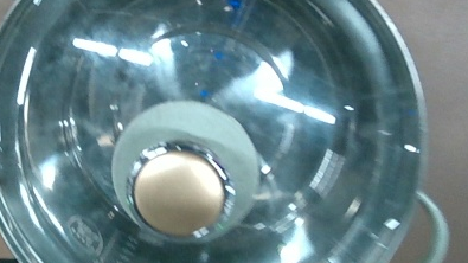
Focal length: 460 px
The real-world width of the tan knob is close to 3.6 centimeters.
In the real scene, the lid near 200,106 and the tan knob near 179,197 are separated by 4.3 centimeters, point to point.
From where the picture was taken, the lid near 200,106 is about 20.4 centimeters away.
